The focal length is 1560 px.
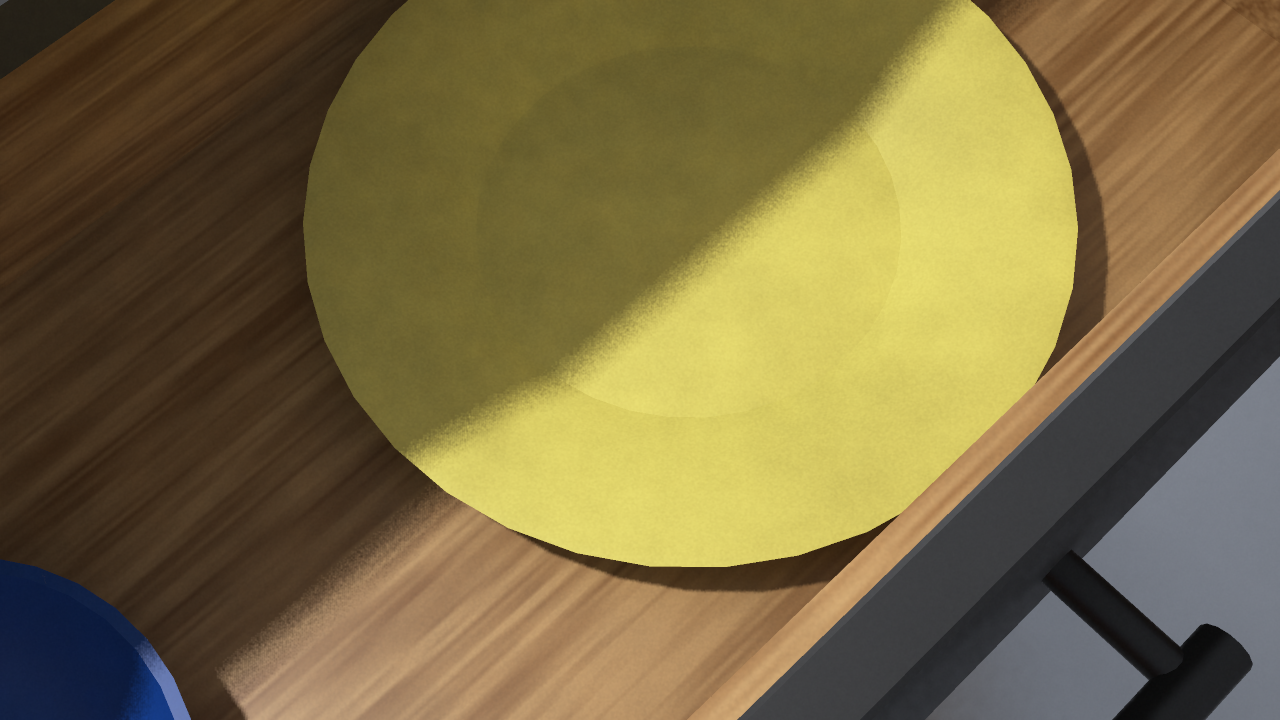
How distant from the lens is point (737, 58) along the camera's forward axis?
403 mm

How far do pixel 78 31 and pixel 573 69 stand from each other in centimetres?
12.2

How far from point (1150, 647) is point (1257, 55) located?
201 mm

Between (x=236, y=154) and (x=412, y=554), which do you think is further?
(x=236, y=154)

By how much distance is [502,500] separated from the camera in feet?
1.12

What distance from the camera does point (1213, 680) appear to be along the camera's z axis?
0.873ft

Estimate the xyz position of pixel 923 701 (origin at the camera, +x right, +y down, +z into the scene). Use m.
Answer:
(0.049, 0.060, 0.272)

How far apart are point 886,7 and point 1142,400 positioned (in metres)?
0.20

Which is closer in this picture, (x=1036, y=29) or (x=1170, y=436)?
(x=1170, y=436)

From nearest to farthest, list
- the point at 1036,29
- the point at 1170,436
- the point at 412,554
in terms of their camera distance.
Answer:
the point at 1170,436, the point at 412,554, the point at 1036,29

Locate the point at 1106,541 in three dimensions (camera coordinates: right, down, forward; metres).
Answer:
(0.206, 0.080, 0.690)

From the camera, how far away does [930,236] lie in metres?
0.38

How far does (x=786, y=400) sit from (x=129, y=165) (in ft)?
0.56

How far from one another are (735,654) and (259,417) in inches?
4.90

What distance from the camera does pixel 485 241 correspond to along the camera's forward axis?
1.254ft

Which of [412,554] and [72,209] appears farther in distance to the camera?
[72,209]

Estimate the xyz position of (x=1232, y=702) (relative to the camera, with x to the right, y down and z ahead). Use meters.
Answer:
(0.251, 0.145, 0.660)

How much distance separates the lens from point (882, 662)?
20.4 centimetres

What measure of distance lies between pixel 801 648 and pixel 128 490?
19.3cm

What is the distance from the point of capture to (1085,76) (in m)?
0.40

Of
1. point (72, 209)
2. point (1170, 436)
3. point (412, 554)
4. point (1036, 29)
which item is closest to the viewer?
point (1170, 436)

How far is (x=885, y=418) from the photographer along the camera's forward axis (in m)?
0.35

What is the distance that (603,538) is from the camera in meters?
0.34
